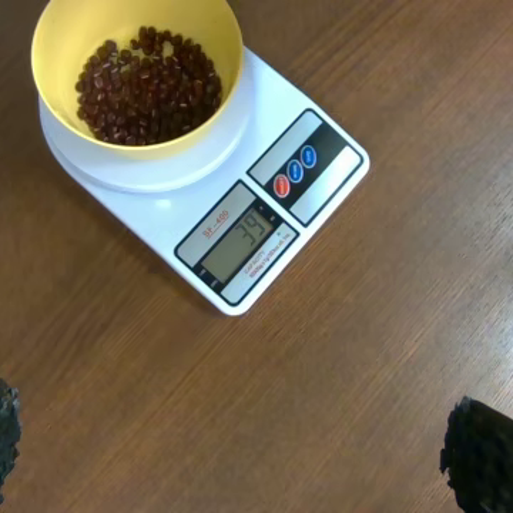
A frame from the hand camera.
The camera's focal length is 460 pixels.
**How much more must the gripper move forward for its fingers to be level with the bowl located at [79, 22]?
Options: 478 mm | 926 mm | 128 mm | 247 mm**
247 mm

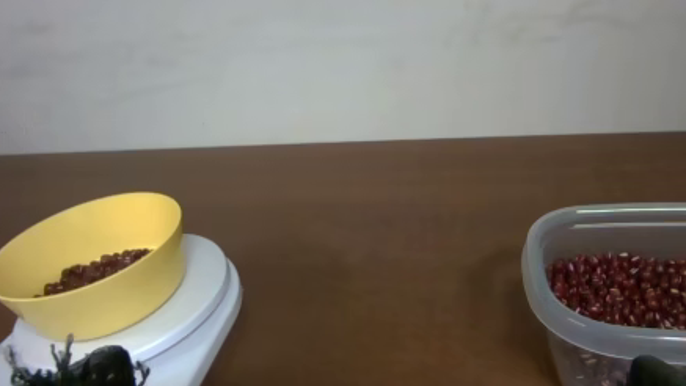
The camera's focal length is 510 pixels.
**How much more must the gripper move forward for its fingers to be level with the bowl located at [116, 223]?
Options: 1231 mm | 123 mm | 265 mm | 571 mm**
265 mm

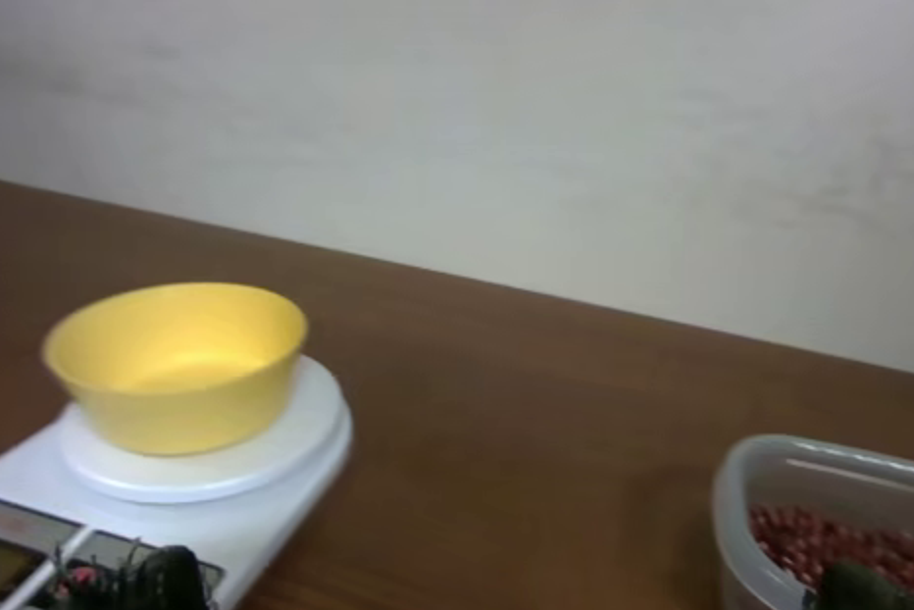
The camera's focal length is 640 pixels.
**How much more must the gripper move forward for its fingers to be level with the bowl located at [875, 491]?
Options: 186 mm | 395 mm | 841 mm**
186 mm

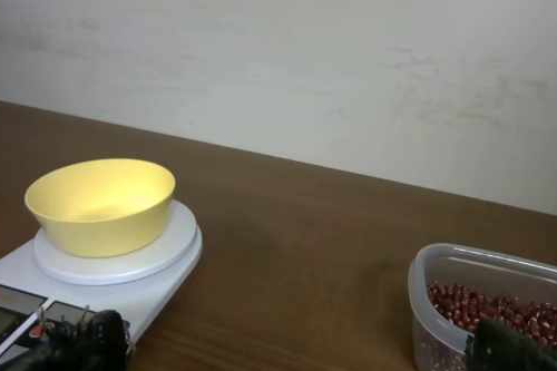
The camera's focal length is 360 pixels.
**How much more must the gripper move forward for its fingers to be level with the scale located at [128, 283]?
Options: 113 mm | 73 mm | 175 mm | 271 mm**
175 mm

